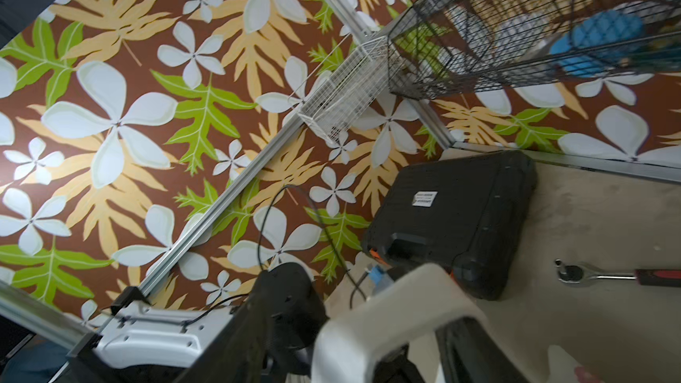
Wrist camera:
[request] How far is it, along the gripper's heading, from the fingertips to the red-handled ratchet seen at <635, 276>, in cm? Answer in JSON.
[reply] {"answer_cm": 17.6}
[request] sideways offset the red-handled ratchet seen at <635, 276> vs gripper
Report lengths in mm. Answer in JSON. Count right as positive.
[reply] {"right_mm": 360}
